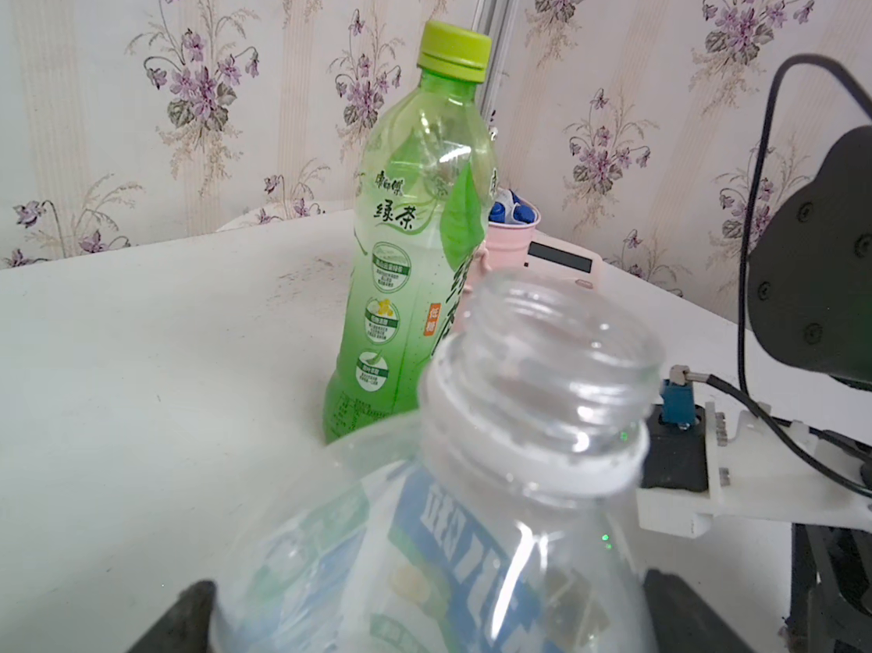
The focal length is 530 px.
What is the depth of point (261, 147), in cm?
55.8
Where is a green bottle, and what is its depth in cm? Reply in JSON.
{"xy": [429, 151], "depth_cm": 22.4}
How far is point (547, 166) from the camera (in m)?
0.794
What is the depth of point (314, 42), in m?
0.564
